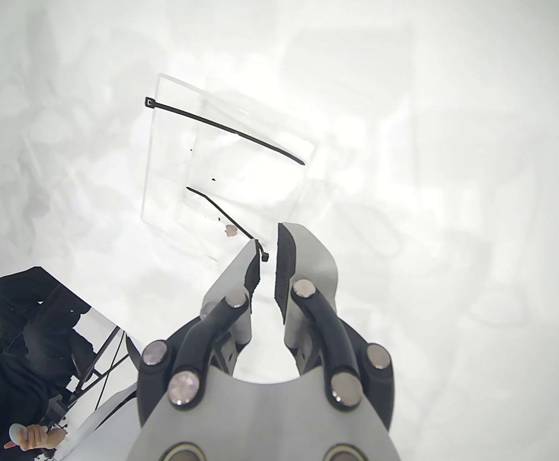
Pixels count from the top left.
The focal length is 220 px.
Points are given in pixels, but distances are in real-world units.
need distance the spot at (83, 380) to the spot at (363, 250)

About 132.7 centimeters, straight-line.

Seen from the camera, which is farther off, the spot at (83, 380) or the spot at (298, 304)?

The spot at (83, 380) is farther.

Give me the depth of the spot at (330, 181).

It's roughly 14.7 centimeters from the lens.

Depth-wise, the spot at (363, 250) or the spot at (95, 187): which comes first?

The spot at (363, 250), I think.

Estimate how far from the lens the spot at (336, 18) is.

Roughly 11.1 centimeters from the viewpoint.

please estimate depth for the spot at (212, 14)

Roughly 12.4 centimeters from the viewpoint.

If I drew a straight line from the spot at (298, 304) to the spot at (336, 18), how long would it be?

Best guess: 14.7 centimeters.

